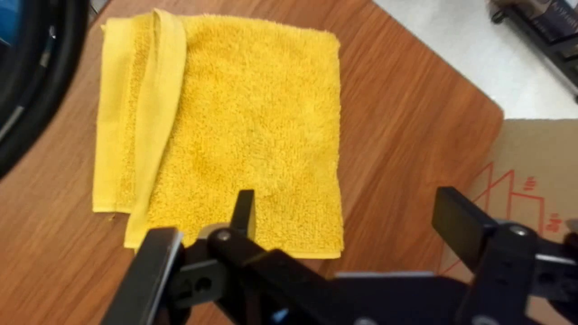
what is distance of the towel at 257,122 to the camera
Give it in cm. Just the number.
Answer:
25.1
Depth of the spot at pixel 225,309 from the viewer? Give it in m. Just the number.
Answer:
0.111
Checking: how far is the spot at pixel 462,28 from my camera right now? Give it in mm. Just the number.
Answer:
1041
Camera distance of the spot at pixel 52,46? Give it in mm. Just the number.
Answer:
219
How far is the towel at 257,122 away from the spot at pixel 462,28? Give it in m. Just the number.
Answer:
1.048
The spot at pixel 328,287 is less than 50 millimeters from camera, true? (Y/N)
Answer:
N
